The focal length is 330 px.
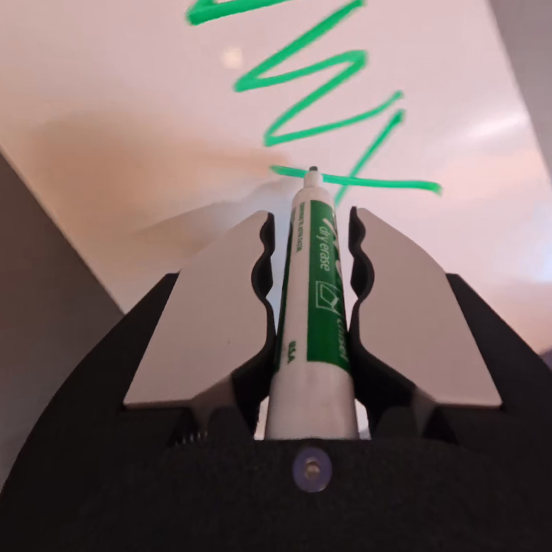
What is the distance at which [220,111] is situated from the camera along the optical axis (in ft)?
0.505

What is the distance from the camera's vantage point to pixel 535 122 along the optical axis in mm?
138

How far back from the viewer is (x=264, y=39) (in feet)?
0.457

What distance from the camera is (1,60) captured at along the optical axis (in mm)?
157

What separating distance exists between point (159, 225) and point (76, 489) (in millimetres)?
137

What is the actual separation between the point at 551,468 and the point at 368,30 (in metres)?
0.162

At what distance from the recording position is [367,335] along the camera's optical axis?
75 mm

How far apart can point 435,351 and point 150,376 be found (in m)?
0.060

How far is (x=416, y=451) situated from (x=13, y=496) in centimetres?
6.2

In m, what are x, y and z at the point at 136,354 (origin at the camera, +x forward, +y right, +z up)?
(0.078, -0.029, -0.016)

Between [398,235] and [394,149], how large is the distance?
0.068 metres

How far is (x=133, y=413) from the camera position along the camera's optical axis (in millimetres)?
68

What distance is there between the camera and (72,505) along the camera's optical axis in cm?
5.7

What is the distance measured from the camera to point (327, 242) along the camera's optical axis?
0.099 metres

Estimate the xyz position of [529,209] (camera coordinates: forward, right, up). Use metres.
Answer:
(0.153, 0.130, 0.034)

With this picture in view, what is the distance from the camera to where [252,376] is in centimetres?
7.3

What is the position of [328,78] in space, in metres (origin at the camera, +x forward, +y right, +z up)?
(0.142, 0.025, 0.092)

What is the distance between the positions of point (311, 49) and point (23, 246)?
180 millimetres
